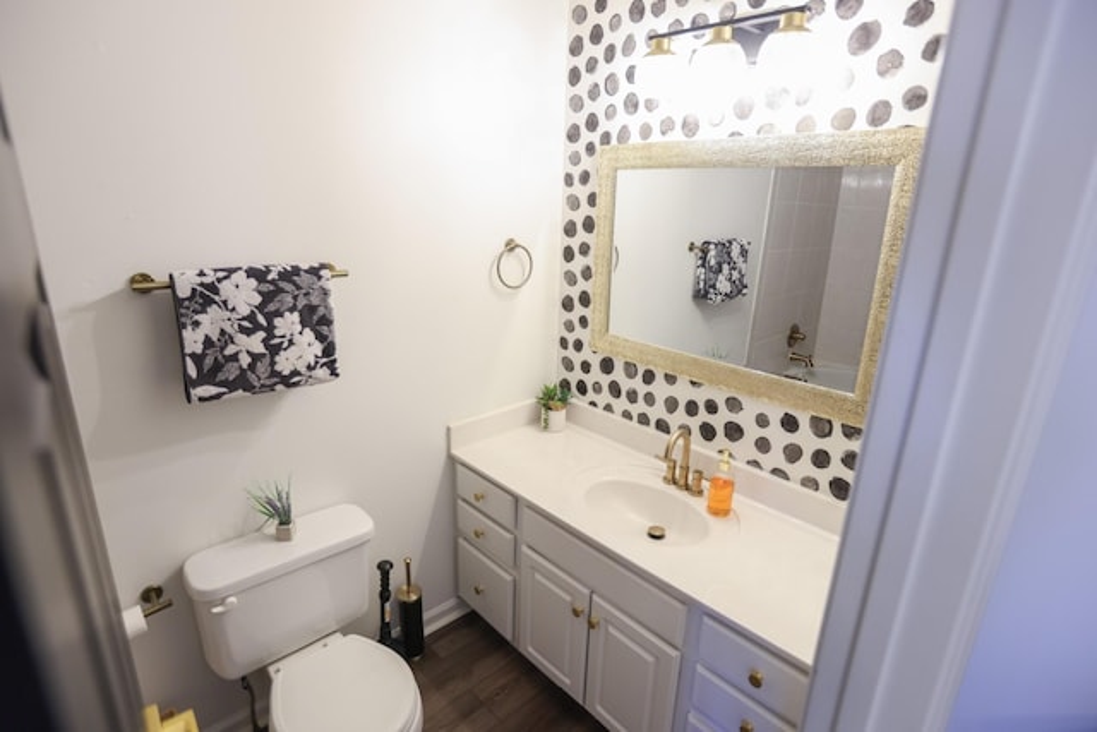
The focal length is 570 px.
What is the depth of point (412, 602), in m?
2.03
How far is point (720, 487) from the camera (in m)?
1.69
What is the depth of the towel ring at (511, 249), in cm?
207.8
